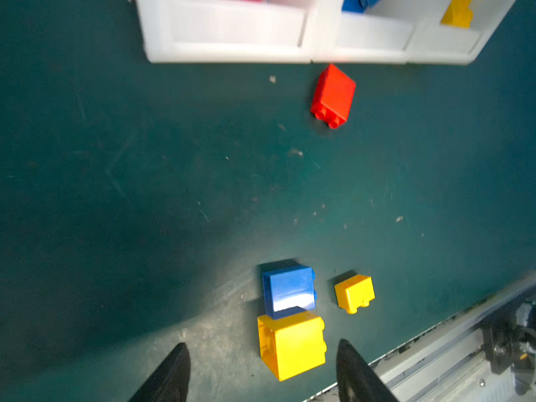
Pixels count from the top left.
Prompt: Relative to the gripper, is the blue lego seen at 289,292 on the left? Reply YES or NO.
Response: NO

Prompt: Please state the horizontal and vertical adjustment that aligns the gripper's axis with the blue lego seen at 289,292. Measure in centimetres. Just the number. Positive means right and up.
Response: 2.2, -3.8

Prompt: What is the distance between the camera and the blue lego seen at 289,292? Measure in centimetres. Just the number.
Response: 17.2

